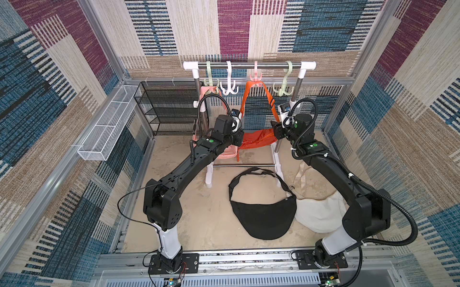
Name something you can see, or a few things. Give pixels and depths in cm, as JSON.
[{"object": "white metal garment rack", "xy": [209, 166], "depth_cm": 100.9}, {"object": "black crossbody bag", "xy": [267, 221], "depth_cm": 82.9}, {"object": "black mesh shelf rack", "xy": [173, 103], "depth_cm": 109.3}, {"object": "white plastic hook", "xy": [226, 92], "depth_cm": 72.9}]
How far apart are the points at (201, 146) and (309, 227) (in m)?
0.62
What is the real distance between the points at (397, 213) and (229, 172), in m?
0.75
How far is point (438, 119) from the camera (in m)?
0.58
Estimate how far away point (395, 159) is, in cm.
73.4
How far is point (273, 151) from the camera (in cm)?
106.8
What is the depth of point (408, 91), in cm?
67.1
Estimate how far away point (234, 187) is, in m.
0.96
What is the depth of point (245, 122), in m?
1.23
